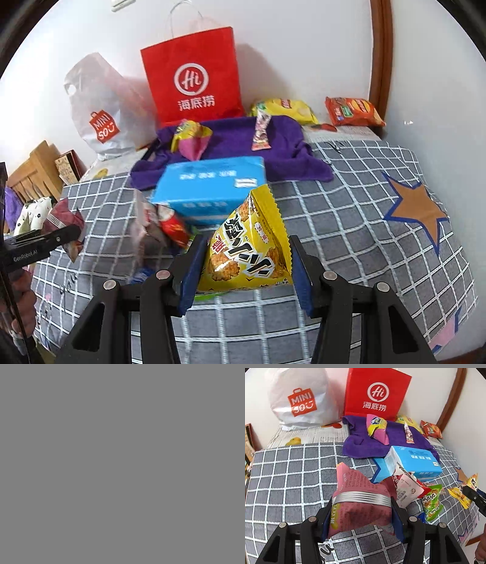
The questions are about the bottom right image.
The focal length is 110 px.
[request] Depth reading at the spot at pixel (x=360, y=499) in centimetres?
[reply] 8.0 centimetres
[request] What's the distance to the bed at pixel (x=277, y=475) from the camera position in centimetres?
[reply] 18.5 centimetres
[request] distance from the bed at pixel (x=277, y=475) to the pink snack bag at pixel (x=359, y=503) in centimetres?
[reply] 22.6 centimetres
